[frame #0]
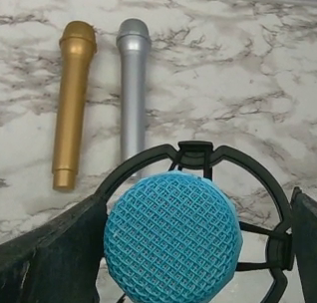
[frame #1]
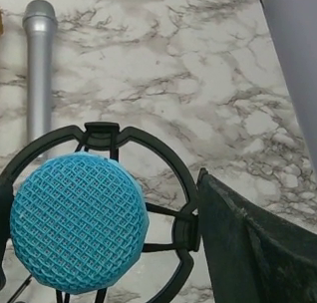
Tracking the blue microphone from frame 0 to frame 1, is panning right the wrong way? yes
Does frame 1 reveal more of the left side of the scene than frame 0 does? no
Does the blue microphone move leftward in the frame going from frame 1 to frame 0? no
